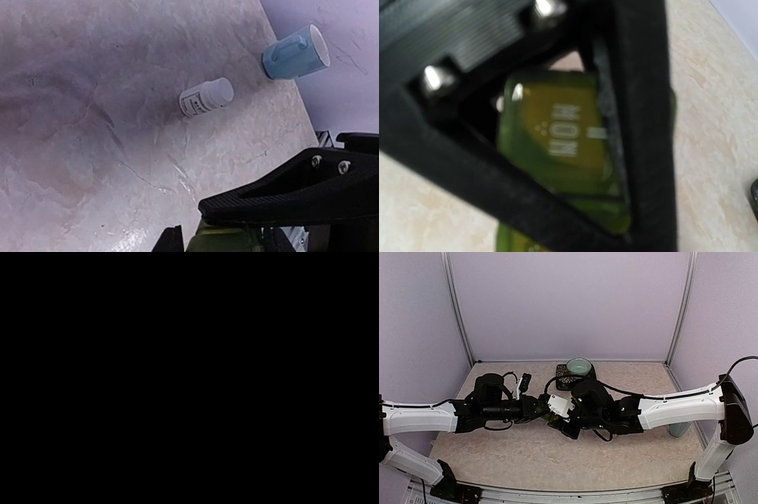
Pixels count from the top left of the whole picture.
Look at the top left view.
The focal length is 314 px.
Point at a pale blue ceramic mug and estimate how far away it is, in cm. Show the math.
Pixel: (295, 55)
Endpoints: (285, 37), (305, 76)
Size in the image = √((305 - 285)² + (76 - 37)²) = 44 px
True size ≈ 7.9 cm
Distance = focal length × true size / size in the image = 314 × 7.9 / 44 = 56.4 cm
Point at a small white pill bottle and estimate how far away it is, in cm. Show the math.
Pixel: (206, 98)
Endpoints: (179, 106), (232, 88)
Size in the image = √((232 - 179)² + (106 - 88)²) = 56 px
True size ≈ 6.7 cm
Distance = focal length × true size / size in the image = 314 × 6.7 / 56 = 37.6 cm
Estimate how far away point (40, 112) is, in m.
0.231
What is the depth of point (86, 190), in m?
0.242
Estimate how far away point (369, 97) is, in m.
0.689
